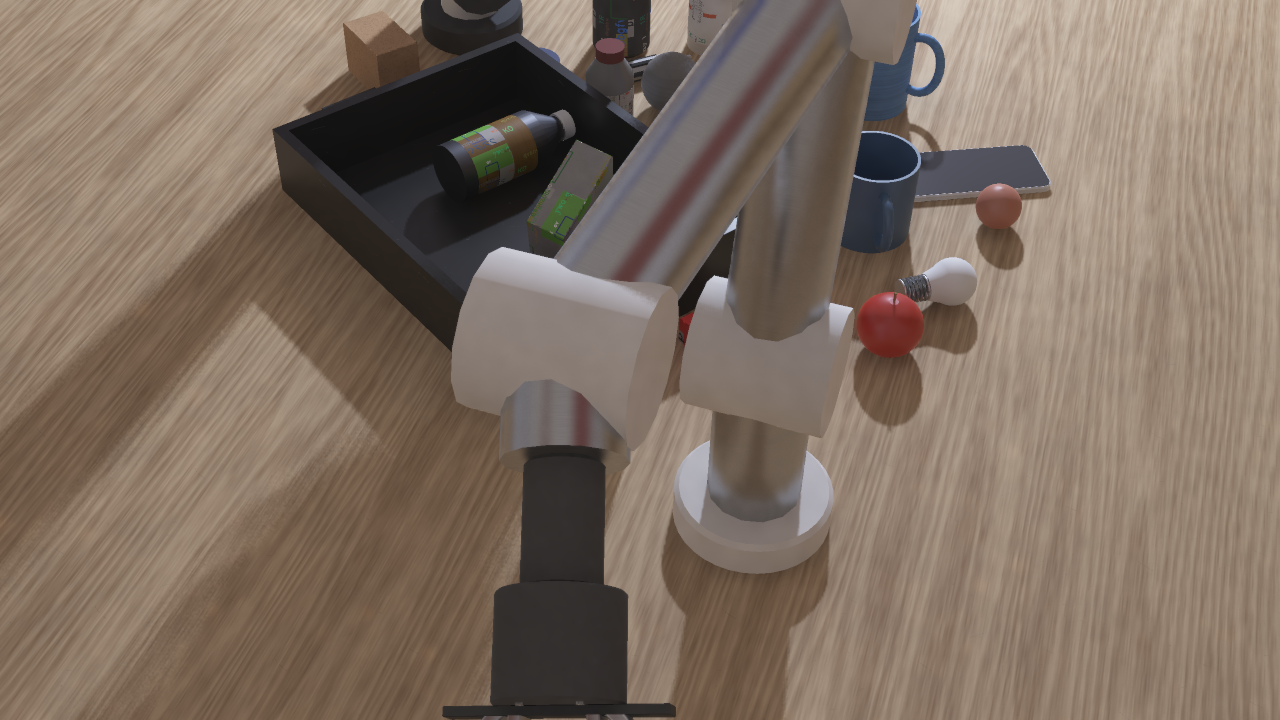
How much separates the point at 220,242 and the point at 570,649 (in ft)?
2.749

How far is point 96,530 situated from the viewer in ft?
4.127

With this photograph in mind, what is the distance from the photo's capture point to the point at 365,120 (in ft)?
5.245

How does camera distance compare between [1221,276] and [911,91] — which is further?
[911,91]

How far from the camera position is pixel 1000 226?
155.3 centimetres

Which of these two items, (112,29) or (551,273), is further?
(112,29)

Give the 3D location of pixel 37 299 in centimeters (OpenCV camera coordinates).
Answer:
(-56.7, -5.7, 146.2)

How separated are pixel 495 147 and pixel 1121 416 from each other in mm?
655

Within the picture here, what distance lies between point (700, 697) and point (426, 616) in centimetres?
22.2

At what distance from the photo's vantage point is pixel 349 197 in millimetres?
1464

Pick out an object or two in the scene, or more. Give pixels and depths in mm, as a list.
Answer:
- box (379, 50): 1678 mm
- ball (664, 77): 1662 mm

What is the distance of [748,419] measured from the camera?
1.158m

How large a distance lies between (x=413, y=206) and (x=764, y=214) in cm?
59.2

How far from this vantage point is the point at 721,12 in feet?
5.762

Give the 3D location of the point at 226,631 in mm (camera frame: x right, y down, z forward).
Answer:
(-316, 208, 1187)

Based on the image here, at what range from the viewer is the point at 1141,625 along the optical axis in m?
1.210

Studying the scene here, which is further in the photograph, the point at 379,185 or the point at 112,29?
the point at 112,29

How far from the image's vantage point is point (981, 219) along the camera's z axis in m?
1.558
